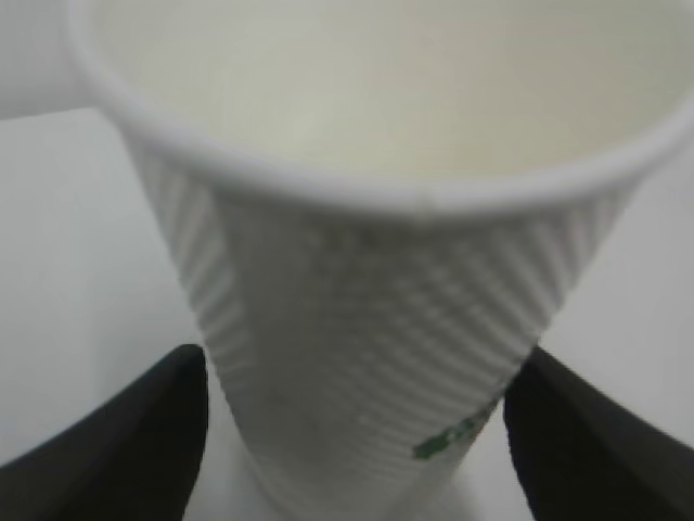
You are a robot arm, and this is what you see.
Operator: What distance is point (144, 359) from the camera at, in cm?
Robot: approx. 16.3 cm
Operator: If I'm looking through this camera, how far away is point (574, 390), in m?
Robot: approx. 0.095 m
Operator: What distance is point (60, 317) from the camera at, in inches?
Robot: approx. 6.8 in
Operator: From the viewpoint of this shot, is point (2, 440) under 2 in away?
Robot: no
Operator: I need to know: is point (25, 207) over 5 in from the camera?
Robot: yes
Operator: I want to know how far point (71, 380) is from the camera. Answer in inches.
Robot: approx. 6.1 in
